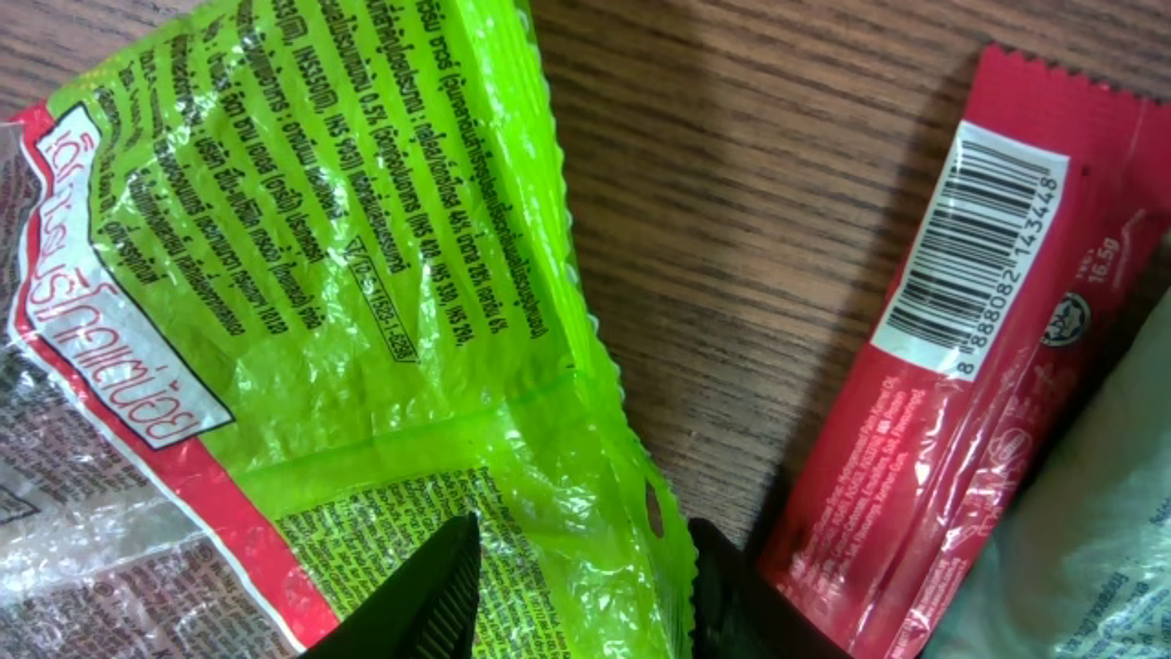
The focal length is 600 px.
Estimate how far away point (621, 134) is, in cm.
8.9
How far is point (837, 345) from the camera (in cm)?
9.6
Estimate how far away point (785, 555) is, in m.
0.103
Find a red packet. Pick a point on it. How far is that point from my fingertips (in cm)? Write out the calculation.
Where the fingertips would meet: pixel (578, 545), depth ≈ 9.5 cm
Red packet: pixel (1043, 227), depth ≈ 8.0 cm
Forward = object depth - fingertip depth = 8.0 - 9.5 = -1.5 cm
Right of the fingertips ≈ 6.4 cm
Down from the fingertips ≈ -4.8 cm
Distance = √(forward² + right² + down²) = √((-1.5)² + 6.4² + (-4.8)²) = 8.1 cm
